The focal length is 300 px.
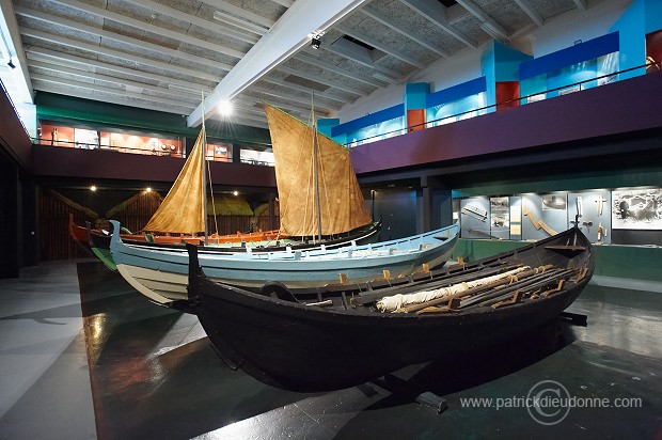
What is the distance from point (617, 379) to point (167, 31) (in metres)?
12.3

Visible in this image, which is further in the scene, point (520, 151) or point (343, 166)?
point (343, 166)

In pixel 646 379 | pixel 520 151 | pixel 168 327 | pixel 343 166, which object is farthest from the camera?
pixel 343 166

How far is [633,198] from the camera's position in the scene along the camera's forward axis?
7.29m

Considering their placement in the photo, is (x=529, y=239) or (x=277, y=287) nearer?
(x=277, y=287)

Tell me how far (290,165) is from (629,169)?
870 cm

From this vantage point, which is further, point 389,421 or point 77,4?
point 77,4

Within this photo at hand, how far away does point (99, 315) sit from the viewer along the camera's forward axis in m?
5.20

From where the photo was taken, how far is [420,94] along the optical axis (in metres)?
13.3

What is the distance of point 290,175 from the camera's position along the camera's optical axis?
29.4 feet

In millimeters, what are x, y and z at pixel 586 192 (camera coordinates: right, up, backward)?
(6801, 724, -7973)

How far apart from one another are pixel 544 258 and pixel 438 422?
4.24 metres

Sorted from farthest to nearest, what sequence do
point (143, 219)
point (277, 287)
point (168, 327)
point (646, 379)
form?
point (143, 219) > point (168, 327) > point (646, 379) > point (277, 287)

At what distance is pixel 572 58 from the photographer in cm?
936

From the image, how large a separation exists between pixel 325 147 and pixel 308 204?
6.20ft

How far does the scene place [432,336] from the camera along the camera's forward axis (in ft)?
7.81

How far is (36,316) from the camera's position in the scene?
5.07m

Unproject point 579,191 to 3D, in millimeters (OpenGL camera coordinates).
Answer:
(6690, 763, -8078)

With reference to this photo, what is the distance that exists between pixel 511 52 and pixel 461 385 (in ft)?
38.8

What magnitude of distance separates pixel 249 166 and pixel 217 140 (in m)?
5.08

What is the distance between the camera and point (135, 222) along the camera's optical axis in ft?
48.0

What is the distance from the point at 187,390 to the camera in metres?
2.87

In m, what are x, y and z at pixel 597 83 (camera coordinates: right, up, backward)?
(8.29, 4.24, -9.33)
